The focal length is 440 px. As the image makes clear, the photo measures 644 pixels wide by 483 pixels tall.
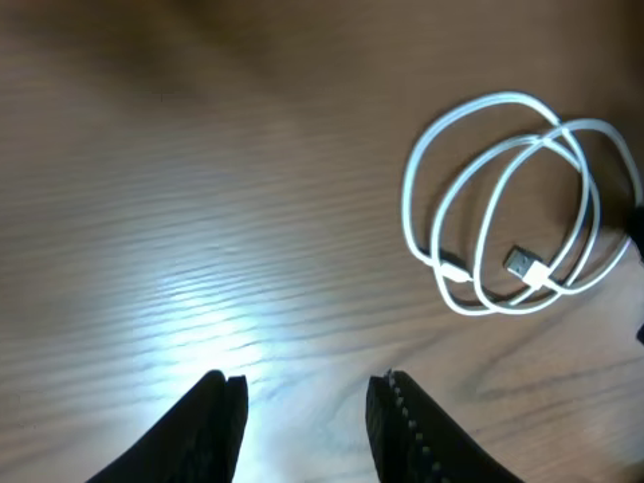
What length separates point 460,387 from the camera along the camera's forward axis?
0.27 meters

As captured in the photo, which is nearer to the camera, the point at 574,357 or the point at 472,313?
the point at 472,313

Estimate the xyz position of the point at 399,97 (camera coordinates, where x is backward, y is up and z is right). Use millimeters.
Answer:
(-203, 67, 36)

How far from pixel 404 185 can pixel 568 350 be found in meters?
0.17

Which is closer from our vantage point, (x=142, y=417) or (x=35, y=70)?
(x=35, y=70)

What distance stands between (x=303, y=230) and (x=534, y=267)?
137 mm

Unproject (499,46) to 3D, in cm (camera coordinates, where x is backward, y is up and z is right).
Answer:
(-21.1, 9.4, 8.5)

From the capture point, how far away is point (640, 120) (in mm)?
250

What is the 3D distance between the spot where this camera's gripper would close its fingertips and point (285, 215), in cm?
11.7

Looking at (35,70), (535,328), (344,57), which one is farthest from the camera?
(535,328)

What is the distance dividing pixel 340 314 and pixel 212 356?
67mm

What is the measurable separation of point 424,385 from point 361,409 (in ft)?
0.13

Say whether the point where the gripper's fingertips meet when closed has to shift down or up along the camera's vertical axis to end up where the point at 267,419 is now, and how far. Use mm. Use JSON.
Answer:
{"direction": "down", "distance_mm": 61}

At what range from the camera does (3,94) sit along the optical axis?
0.16 m

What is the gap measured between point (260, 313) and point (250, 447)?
3.10 inches

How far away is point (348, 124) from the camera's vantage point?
0.20 metres

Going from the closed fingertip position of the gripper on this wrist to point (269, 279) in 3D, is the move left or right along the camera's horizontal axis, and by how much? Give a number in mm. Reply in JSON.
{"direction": "left", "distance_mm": 22}

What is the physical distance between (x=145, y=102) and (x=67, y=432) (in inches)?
6.14

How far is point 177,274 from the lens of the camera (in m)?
0.20

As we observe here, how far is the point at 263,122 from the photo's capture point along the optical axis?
0.617ft

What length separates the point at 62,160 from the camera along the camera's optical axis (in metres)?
0.17

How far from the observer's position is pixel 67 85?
0.531 ft

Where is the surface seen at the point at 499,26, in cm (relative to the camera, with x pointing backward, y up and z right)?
(-20.9, 10.2, 8.4)

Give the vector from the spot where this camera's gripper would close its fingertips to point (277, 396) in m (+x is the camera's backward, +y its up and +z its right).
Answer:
(-0.133, -0.048, -0.020)

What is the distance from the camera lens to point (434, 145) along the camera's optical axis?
0.706ft

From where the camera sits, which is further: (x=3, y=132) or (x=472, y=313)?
(x=472, y=313)

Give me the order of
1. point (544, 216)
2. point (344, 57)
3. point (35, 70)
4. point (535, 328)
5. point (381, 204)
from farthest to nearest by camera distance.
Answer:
point (535, 328) → point (544, 216) → point (381, 204) → point (344, 57) → point (35, 70)
